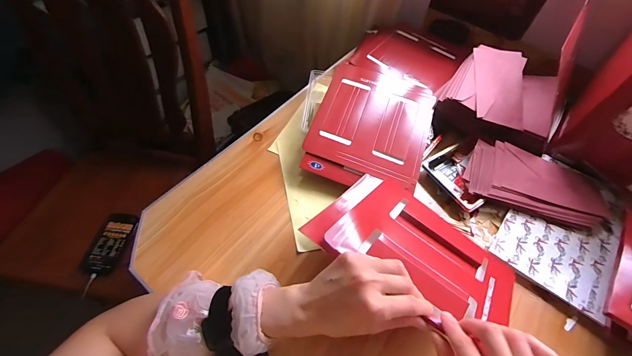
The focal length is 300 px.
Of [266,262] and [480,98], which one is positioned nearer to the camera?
[266,262]

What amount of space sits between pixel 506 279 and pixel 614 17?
1.800 ft

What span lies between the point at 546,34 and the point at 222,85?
104.0cm

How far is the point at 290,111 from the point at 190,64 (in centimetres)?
26.1

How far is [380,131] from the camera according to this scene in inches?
21.33

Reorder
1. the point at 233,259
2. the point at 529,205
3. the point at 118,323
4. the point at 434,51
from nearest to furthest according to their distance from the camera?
the point at 118,323 < the point at 233,259 < the point at 529,205 < the point at 434,51

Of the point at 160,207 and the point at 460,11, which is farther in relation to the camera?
the point at 460,11

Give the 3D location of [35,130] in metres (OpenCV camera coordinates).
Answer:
(-0.829, -0.141, 0.886)

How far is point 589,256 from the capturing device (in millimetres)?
455

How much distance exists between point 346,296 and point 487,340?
127 mm

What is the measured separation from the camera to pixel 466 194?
1.674ft

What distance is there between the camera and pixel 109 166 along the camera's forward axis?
897 millimetres

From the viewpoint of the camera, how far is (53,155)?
1.040 m

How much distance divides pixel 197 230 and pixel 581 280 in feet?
1.871

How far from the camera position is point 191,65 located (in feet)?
2.167

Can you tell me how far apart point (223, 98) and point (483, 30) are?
93.7 centimetres

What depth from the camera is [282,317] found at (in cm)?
31.8

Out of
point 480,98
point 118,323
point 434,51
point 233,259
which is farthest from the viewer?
point 434,51

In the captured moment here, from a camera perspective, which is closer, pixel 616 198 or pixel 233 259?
pixel 233 259

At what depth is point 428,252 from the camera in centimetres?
40.9

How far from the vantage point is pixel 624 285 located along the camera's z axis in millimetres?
384

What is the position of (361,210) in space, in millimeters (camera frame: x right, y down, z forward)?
(63, 45, 416)

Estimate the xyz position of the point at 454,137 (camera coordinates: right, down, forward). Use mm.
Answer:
(268, -79, 581)
